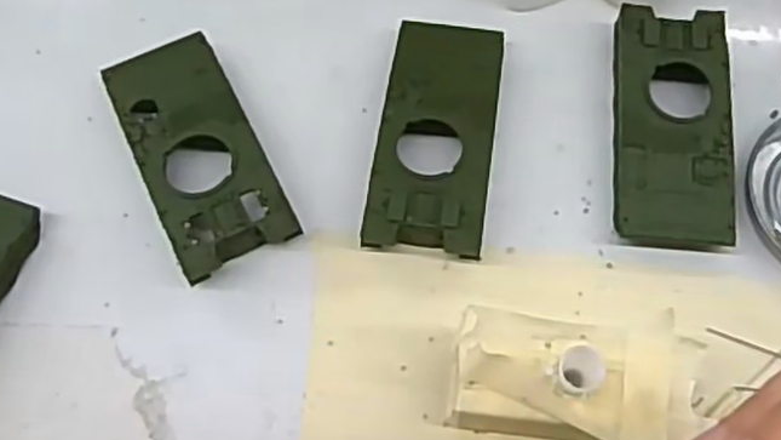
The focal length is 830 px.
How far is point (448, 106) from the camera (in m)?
0.331
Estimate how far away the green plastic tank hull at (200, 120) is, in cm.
33.6
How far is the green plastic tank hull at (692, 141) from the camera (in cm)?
34.4
